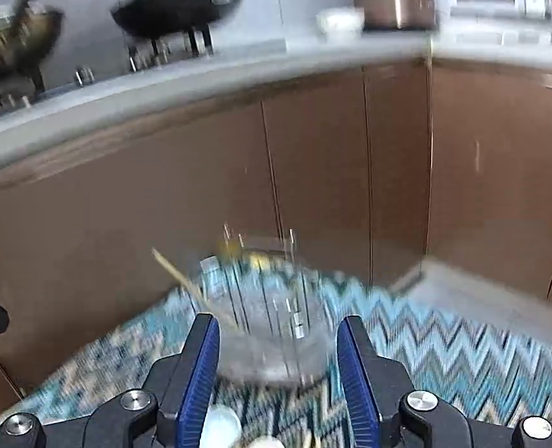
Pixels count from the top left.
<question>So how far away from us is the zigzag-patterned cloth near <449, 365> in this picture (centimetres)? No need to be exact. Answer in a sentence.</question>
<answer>From the viewpoint of this photo, the zigzag-patterned cloth near <449, 365> is 43 cm away.</answer>
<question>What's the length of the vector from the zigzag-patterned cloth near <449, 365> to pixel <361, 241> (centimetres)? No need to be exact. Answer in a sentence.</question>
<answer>The distance of the zigzag-patterned cloth near <449, 365> from pixel <361, 241> is about 58 cm.</answer>
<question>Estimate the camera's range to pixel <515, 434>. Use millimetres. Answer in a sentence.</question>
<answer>Pixel <515, 434> is at a depth of 66 mm.</answer>
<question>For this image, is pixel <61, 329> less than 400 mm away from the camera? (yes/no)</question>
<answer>no</answer>
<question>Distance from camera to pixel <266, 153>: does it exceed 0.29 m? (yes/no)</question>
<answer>yes</answer>
